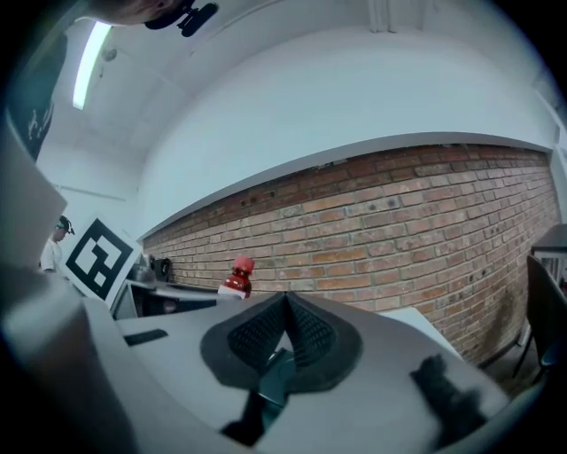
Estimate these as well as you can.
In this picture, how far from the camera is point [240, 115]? 68.3 cm
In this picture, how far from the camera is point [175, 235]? 107.4 cm
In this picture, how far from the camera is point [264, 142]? 58.0 cm
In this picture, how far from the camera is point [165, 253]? 116.0 cm
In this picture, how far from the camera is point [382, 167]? 49.8 cm
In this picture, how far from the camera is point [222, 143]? 70.6 cm
